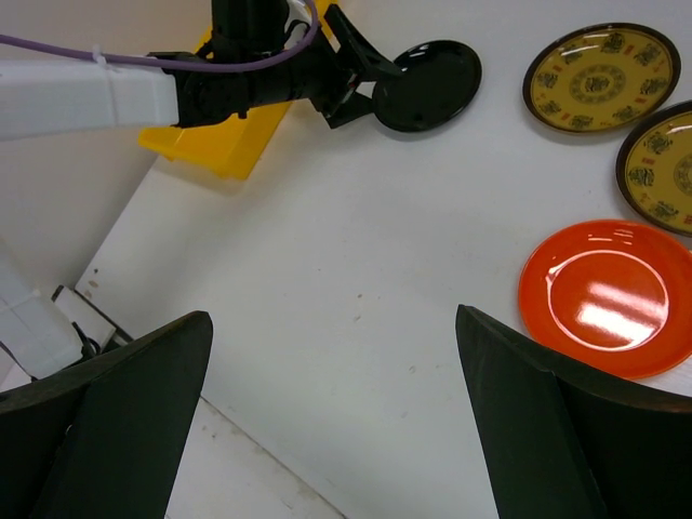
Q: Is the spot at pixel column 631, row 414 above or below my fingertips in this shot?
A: Below.
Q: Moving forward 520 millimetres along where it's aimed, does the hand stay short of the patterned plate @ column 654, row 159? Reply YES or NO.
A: NO.
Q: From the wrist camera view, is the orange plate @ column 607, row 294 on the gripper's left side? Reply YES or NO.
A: NO.
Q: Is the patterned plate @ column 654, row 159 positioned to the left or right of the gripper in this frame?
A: Right.
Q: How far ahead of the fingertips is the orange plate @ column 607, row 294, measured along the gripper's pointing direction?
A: Roughly 14.5 centimetres.
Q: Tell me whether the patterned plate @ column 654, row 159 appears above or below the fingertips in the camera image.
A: Above.
